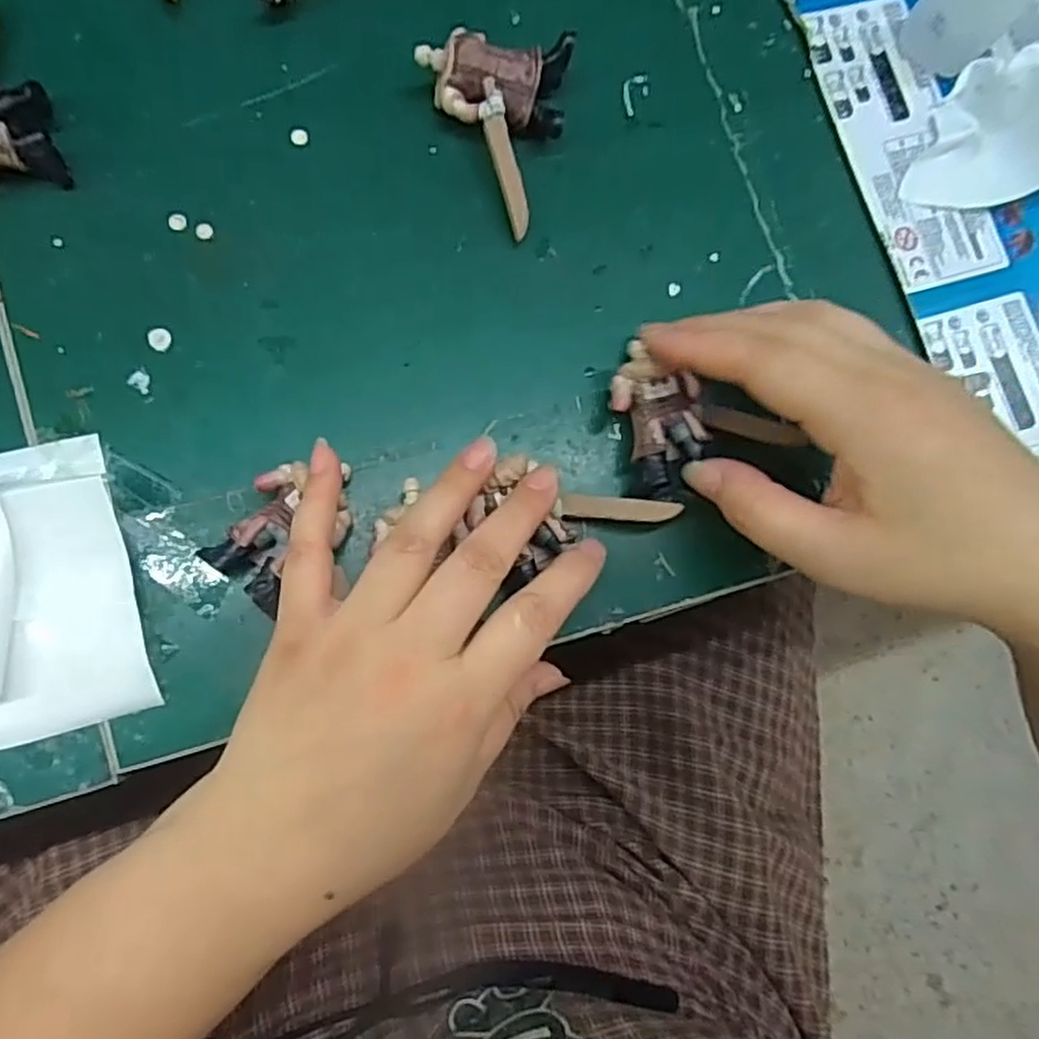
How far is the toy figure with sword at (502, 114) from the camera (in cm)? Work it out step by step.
Endpoints: (515, 48), (515, 243)
Actual size ≈ 7.8 cm
Size in the image = 243 - 48 = 195 px
Focal length ≈ 710 px
Distance from the camera = focal length · actual size / size in the image = 710 · 7.8 / 195 = 28.4 cm
